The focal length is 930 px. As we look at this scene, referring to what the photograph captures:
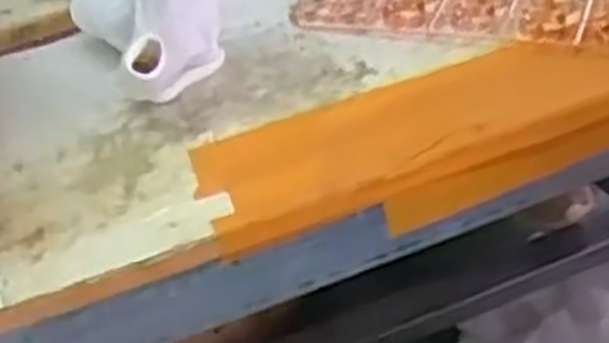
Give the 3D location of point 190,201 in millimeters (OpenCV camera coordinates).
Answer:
(-59, 15, 479)

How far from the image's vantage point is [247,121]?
20.98 inches

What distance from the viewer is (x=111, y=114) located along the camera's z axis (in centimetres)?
55.1

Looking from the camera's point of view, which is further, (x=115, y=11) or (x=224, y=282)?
(x=115, y=11)

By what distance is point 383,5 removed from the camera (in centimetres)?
60.8

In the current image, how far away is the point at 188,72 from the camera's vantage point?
0.555 m

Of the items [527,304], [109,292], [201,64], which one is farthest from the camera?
[527,304]

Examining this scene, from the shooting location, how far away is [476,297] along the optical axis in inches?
45.18

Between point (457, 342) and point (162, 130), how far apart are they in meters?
0.747

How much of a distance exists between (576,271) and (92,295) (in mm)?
851

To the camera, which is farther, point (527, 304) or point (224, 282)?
point (527, 304)

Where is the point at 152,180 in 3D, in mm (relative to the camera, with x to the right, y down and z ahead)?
(-81, 5, 494)

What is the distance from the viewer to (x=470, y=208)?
1.744 feet

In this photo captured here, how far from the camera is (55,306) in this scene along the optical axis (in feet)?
1.475

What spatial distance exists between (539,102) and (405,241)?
106 millimetres

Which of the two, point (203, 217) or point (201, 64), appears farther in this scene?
point (201, 64)

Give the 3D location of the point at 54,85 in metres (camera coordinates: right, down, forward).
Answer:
(-0.158, -0.054, 0.582)

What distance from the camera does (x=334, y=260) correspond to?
1.683 feet

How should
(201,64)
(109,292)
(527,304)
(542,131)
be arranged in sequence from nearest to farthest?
(109,292) → (542,131) → (201,64) → (527,304)

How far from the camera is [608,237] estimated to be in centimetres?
117.0

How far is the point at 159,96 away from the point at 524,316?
0.773 meters

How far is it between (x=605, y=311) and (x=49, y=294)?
32.77 inches

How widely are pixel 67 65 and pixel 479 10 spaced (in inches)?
10.49
